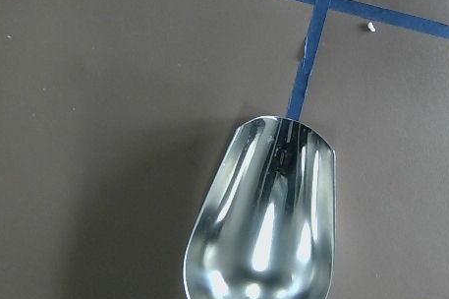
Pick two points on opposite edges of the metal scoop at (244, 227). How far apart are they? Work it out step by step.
True span ~ 9.7 cm
Opposite edges: (195, 227), (333, 229)
Apparent span = sqrt((333 - 195)**2 + (229 - 227)**2) = 138 px
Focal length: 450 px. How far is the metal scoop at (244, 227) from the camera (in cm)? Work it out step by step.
Depth = focal length * true span / apparent span = 450 * 9.7 / 138 = 31.6 cm
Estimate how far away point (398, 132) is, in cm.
33.5
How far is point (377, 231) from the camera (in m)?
0.337
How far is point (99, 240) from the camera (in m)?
0.336
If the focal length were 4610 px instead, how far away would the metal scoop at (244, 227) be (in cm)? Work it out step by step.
Depth = focal length * true span / apparent span = 4610 * 9.7 / 138 = 324.0 cm
